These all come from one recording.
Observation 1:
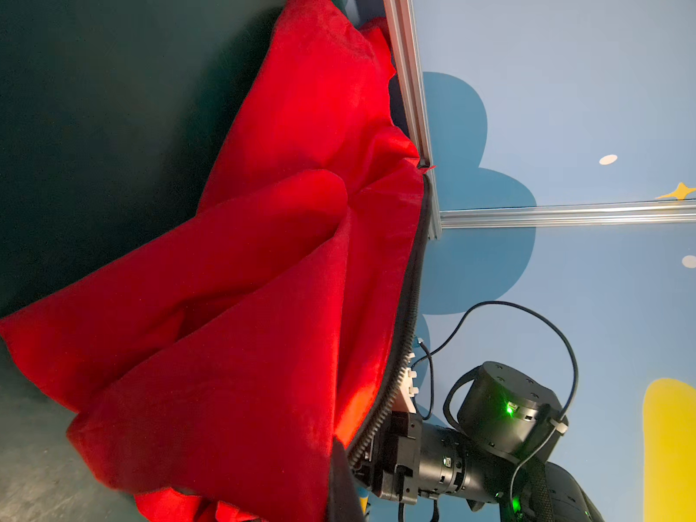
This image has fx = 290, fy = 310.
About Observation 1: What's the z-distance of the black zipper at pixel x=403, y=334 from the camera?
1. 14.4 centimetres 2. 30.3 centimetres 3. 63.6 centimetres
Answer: 1
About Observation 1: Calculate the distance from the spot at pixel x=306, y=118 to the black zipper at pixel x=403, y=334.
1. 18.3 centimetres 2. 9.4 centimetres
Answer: 1
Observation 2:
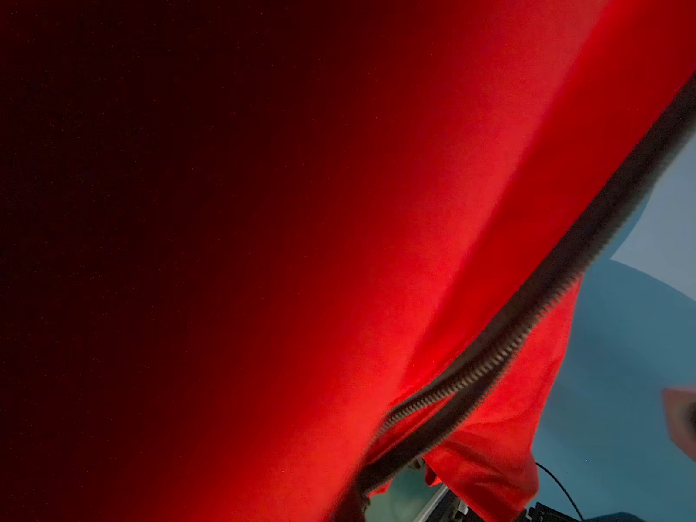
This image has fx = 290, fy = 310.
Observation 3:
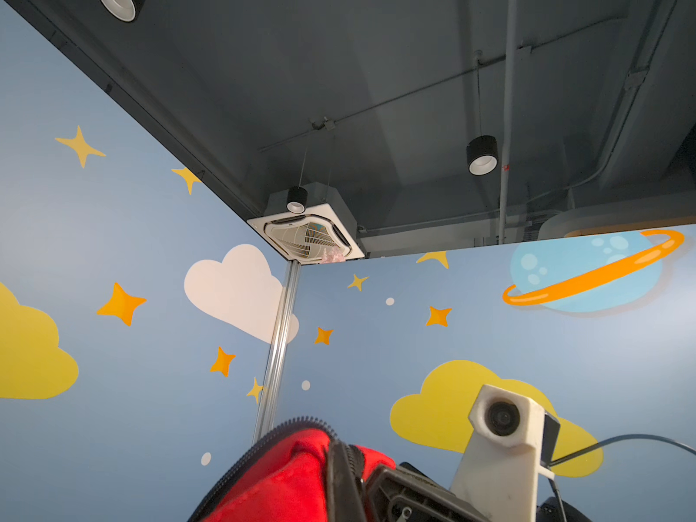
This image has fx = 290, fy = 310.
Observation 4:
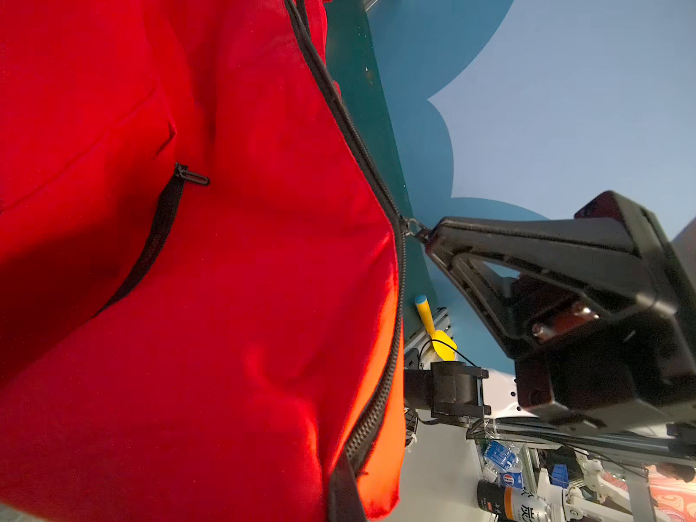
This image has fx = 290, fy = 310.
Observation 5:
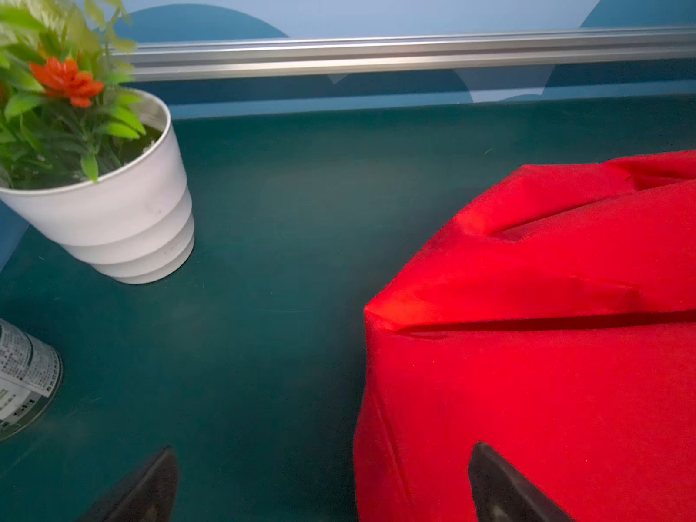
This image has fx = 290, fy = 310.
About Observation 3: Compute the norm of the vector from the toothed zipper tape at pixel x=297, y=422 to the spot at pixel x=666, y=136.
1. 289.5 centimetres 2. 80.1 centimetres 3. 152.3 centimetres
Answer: 1
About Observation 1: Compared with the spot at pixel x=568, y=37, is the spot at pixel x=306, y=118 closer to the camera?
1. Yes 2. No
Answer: 1
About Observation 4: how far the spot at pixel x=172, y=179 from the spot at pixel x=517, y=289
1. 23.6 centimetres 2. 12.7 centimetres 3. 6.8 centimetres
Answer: 1
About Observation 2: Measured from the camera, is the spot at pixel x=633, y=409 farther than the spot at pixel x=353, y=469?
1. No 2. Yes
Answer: 2
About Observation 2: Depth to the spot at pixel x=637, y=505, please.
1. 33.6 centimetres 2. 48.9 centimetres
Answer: 2
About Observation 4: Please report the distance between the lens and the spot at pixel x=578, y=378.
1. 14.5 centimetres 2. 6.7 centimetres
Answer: 1
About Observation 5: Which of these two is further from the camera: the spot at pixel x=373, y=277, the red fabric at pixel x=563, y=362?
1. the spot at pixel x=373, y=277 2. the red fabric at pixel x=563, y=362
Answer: 1
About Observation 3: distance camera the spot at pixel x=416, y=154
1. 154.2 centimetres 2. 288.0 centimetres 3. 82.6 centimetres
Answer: 2
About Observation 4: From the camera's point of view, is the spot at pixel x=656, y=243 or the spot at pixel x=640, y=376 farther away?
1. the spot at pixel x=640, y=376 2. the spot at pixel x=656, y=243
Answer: 2
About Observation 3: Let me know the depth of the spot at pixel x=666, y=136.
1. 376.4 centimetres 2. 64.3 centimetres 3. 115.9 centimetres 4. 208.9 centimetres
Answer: 4
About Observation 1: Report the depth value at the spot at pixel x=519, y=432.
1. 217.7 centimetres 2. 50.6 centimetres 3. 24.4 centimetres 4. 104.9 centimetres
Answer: 3
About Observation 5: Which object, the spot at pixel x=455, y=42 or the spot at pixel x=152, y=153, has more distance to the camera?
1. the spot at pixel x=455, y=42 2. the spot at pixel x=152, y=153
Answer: 1
